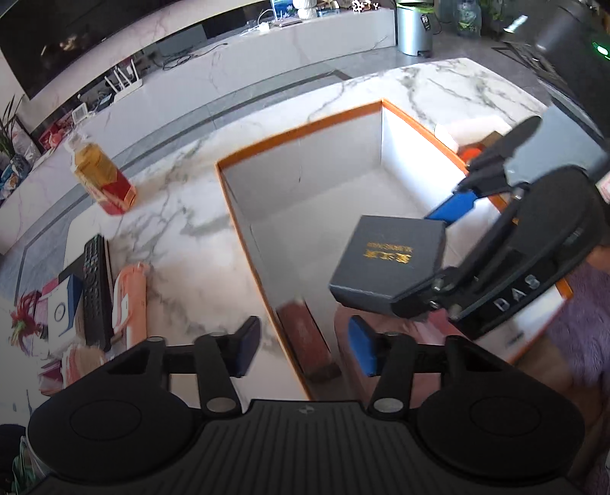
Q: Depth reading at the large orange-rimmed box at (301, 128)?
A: About 29.5 cm.
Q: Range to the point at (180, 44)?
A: About 129.6 cm.
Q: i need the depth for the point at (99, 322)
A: About 30.6 cm.
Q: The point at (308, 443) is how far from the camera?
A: About 4.9 cm.
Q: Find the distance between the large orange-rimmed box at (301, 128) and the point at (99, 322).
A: About 36.3 cm.
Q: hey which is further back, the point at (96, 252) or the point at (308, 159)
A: The point at (96, 252).
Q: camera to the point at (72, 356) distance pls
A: About 22.8 cm.
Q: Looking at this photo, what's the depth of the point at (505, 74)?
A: About 127.9 cm.
